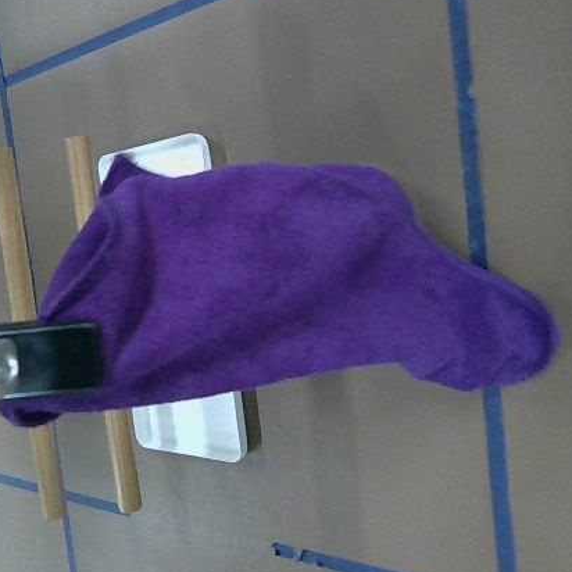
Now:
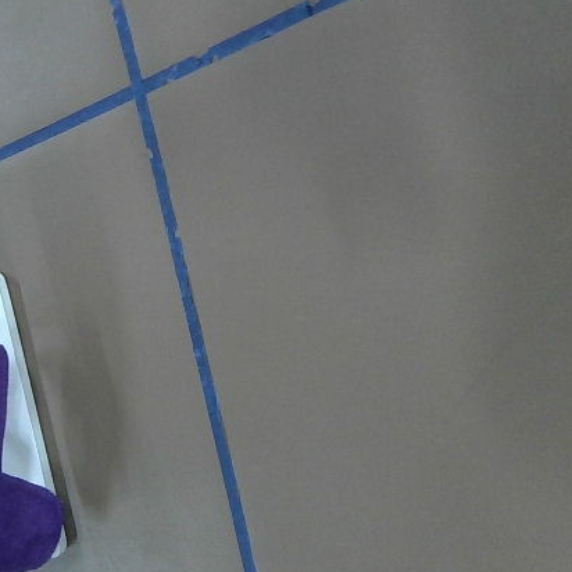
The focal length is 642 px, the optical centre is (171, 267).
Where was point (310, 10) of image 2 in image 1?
out of view
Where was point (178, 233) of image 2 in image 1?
[473, 88]
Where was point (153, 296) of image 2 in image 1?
[419, 168]
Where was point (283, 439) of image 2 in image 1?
out of view
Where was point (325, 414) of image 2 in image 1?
out of view
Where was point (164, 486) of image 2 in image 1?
[394, 397]
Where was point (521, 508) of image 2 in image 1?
out of view
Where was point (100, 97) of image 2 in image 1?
out of view
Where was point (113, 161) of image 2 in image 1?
out of view
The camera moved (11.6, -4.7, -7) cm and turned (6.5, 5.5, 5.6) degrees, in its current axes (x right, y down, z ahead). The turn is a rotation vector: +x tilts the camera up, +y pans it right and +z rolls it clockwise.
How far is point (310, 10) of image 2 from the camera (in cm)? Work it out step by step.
In image 1: out of view, so can't triangulate
Estimated depth ≈ 37.1 cm
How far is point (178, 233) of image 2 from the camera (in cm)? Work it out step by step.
In image 1: (473, 88)
Lens distortion: small
Without the rotation = (473, 88) rotated by (-6.5, -5.5, -5.6) degrees = (380, 146)
Parallax in x = 380 - 178 = 202 px
Pixels from centre = 380 - 171 = 209 px
Depth = (focal length * move right - pixels from centre * move ahead) / parallax = (642 * 11.6 - 209 * (-7)) / 202 = (7447.2 - (-1463)) / 202 = 8910.2 / 202 = 44.1 cm
